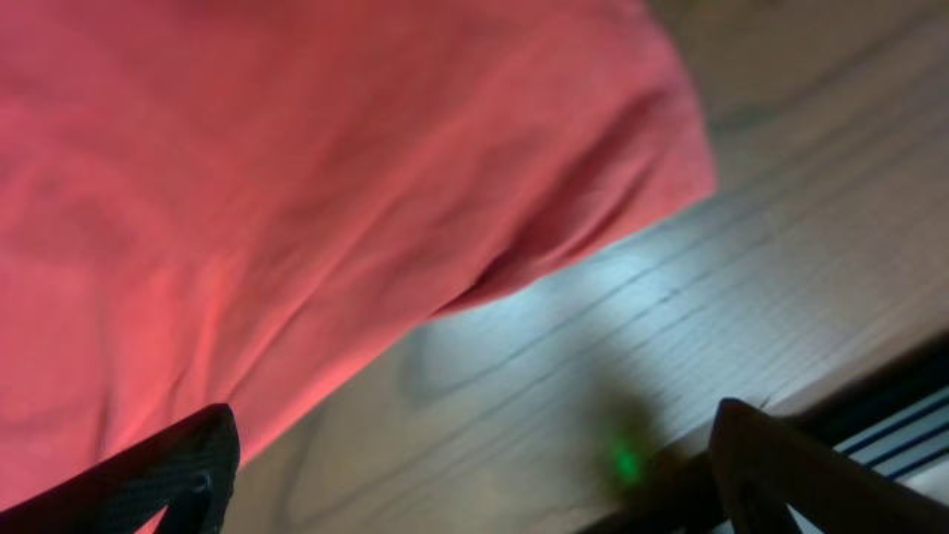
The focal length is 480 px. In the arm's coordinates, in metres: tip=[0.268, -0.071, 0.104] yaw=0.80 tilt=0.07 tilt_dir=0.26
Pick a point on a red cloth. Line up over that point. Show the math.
Red cloth: at (304, 169)
Spot straight below the gripper: (453, 222)
Error right in the picture ≈ -0.058 m
Error up in the picture ≈ 0.022 m
Picture right, in the arm's axes = (cos(yaw), sin(yaw)) = (cos(0.80), sin(0.80)) = (0.697, 0.717)
Picture up, in the arm's axes = (-sin(yaw), cos(yaw)) = (-0.717, 0.697)
Move = error right · picture right + error up · picture up = -0.058 · (0.697, 0.717) + 0.022 · (-0.717, 0.697) = (-0.056, -0.026) m
Target = tip + move = (0.268, -0.071) + (-0.056, -0.026) = (0.212, -0.097) m
Distance to move = √((-0.056)² + (-0.026)²) = 0.062 m
Lined up before moving (within 0.02 m)? 0.062 ≥ 0.02, so no
